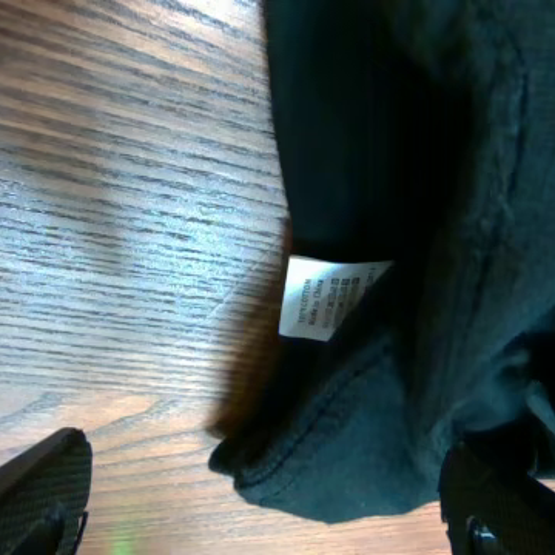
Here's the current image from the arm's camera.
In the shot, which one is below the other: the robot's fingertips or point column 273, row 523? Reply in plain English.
Point column 273, row 523 appears below the robot's fingertips in the shot.
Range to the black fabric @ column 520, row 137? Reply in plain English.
8.5 cm from the camera.
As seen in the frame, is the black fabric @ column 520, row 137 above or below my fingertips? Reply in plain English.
The black fabric @ column 520, row 137 appears above the fingertips in the frame.
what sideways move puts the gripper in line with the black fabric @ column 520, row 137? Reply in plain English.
My estimate is 4.4 cm to the right.
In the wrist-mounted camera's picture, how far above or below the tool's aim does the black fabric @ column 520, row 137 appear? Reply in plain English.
Nudge it 5.6 cm up.
